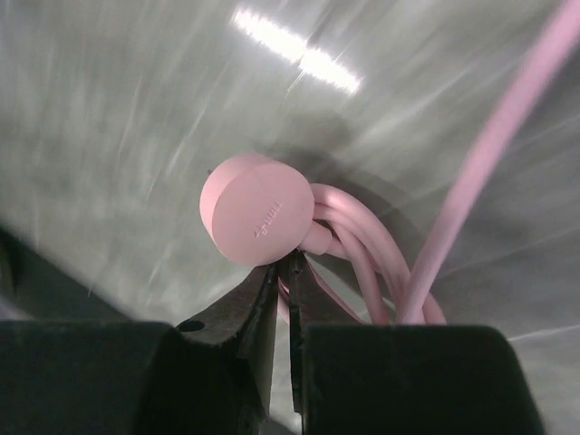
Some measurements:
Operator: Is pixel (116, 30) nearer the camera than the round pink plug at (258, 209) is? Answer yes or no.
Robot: No
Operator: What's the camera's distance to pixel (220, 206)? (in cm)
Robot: 11.3 cm
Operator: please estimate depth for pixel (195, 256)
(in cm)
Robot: 20.5 cm
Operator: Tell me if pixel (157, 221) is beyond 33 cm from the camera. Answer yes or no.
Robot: No
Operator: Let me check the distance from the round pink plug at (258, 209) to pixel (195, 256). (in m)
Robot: 0.101 m
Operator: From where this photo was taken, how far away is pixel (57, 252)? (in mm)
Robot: 274 mm
